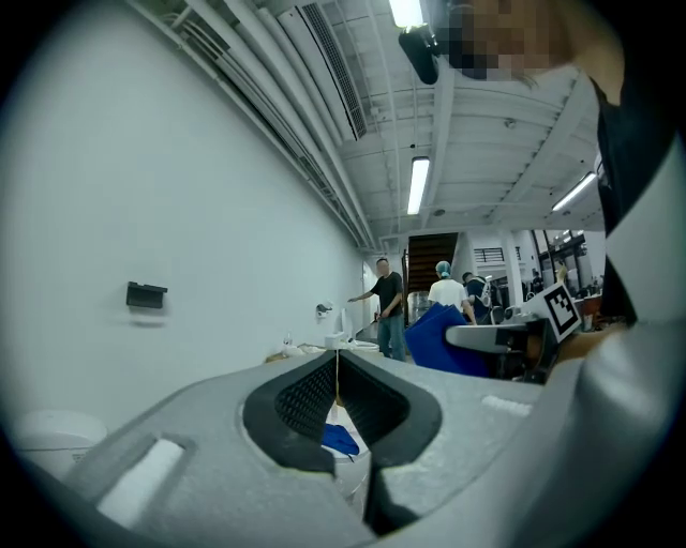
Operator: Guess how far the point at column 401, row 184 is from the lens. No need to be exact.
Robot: 2.32 m.
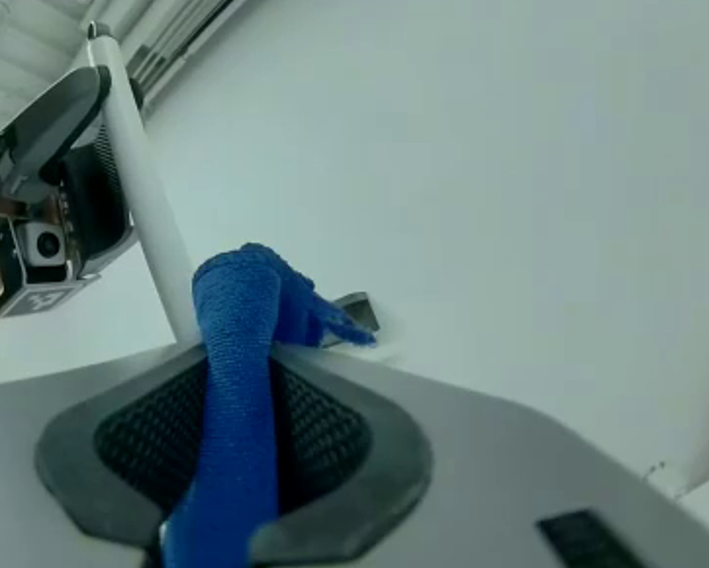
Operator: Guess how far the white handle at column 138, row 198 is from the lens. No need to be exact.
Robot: 0.11 m.
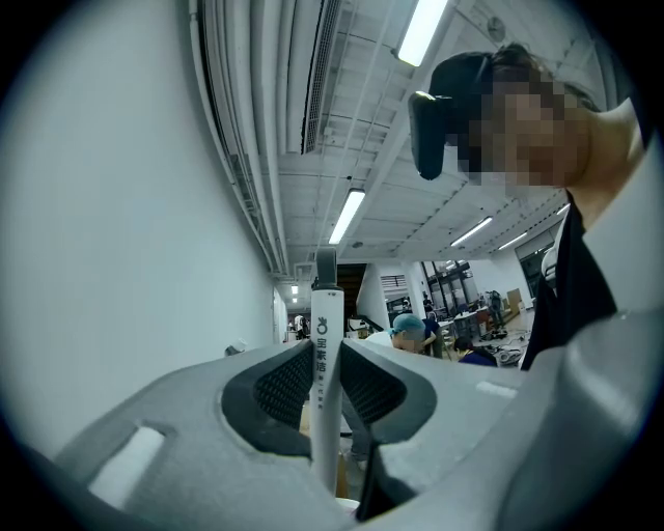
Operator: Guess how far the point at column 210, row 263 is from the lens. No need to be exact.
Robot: 1.12 m.
